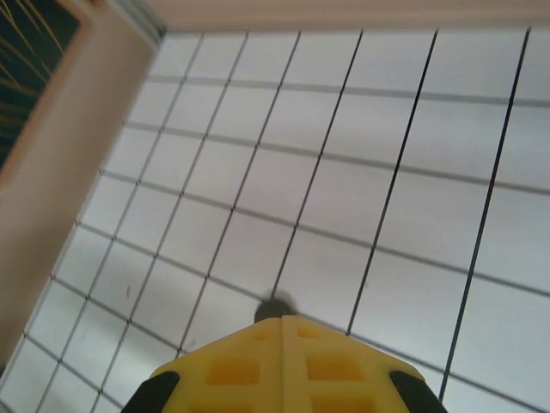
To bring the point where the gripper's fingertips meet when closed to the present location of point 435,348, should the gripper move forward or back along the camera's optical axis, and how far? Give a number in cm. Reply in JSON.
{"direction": "forward", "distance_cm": 24.1}

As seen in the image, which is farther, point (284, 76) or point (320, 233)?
point (284, 76)

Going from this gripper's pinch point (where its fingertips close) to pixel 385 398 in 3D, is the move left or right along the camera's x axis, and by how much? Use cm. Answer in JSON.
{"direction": "right", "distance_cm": 1.6}

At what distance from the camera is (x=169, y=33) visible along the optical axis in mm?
680

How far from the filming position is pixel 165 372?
0.207 feet

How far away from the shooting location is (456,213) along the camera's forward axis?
1.197ft

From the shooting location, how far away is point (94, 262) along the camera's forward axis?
554mm

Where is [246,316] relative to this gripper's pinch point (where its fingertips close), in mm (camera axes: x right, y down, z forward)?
(-38, 98, 330)

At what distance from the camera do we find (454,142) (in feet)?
1.275

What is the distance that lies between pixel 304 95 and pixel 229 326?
335mm

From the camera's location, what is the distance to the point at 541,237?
1.077 ft

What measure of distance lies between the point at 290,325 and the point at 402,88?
429mm

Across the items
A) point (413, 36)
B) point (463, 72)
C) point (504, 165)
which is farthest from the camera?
point (413, 36)

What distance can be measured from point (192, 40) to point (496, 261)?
23.78 inches

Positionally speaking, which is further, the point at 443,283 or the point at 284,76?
the point at 284,76

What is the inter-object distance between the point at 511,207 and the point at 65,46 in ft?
2.334

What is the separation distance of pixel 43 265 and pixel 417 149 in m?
0.638

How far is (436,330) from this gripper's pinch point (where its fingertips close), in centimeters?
30.6

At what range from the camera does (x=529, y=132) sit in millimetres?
361

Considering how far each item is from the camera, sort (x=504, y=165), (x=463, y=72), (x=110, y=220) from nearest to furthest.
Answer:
1. (x=504, y=165)
2. (x=463, y=72)
3. (x=110, y=220)

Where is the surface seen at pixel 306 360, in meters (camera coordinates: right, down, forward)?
(0.006, 0.030, 0.068)

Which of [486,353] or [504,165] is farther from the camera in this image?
[504,165]

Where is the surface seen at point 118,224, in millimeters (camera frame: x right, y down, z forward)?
(-259, 23, 560)

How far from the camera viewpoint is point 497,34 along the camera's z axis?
0.408 meters

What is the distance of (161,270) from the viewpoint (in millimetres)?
495

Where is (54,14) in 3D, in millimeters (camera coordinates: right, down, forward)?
(-367, -326, 560)
